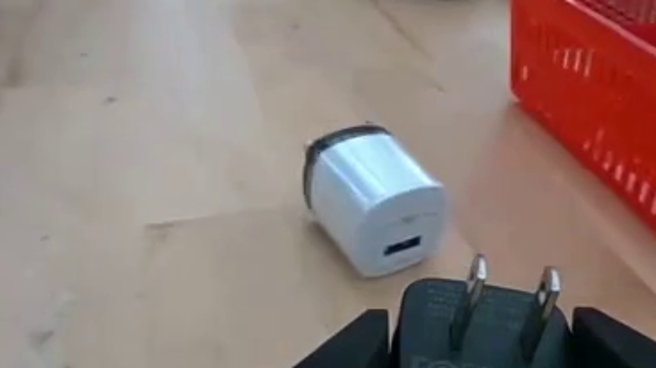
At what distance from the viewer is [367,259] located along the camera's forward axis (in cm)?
15.8

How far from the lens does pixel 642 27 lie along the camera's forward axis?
0.898ft

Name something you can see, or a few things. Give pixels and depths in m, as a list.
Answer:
- white charger [376,200]: 0.150 m

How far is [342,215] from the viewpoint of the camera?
0.160 metres

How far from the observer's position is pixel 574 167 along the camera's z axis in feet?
0.721

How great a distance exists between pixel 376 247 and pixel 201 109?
0.384 feet

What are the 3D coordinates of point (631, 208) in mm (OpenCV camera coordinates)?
(110, 8, 195)

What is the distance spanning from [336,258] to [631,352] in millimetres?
105

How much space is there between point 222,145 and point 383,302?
9.5 cm

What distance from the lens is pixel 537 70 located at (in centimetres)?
23.6

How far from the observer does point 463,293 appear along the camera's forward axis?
0.100 m

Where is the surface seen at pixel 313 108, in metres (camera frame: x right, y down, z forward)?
(-0.005, -0.031, 0.249)

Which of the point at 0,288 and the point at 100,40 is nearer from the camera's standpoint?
the point at 0,288

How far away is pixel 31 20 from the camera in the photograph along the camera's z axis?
31.0 cm

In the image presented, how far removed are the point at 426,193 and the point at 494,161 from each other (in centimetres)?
7.7

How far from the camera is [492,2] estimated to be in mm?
389

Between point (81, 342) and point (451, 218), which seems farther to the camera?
point (451, 218)

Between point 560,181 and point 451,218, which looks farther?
point 560,181
